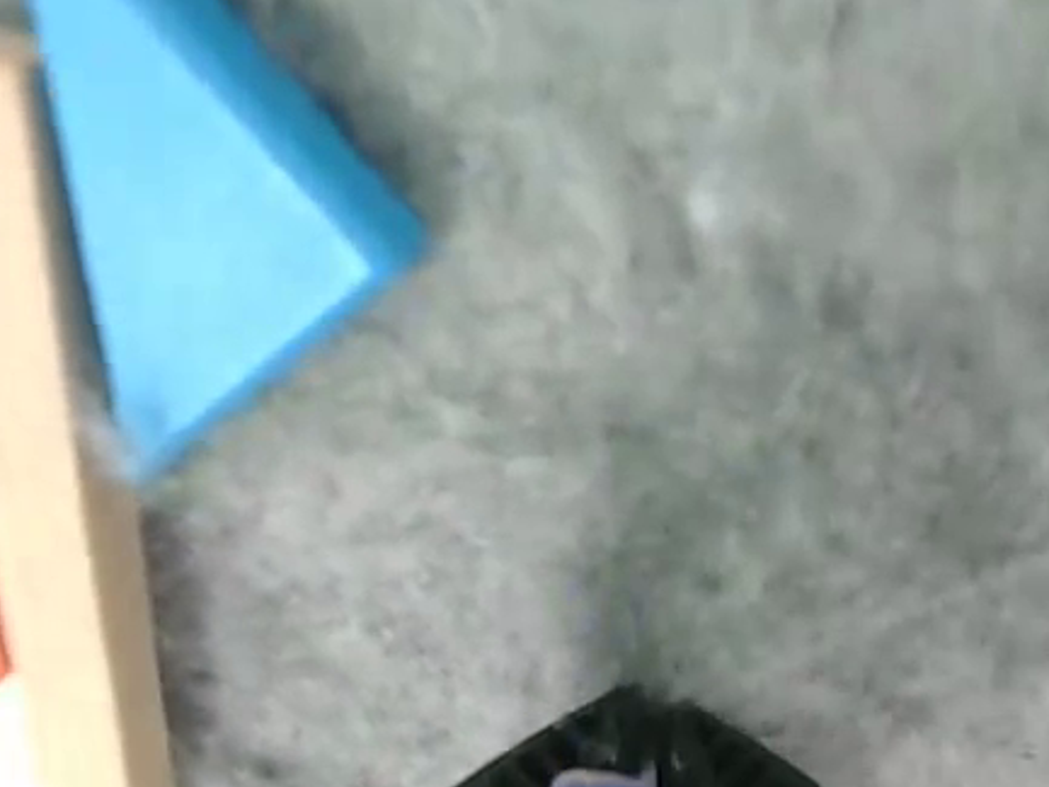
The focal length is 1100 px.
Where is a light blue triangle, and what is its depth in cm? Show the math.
Position in the image: (195, 204)
Edge pixels: (74, 228), (368, 165)
Span in pixels = sqrt((368 - 74)**2 + (228 - 165)**2) = 301 px
Real span ~ 2.2 cm
Distance = focal length * real span / span in pixels = 1100 * 2.2 / 301 = 8.0 cm
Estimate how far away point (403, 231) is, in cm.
8.3
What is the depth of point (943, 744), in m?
0.116
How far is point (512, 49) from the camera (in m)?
0.080
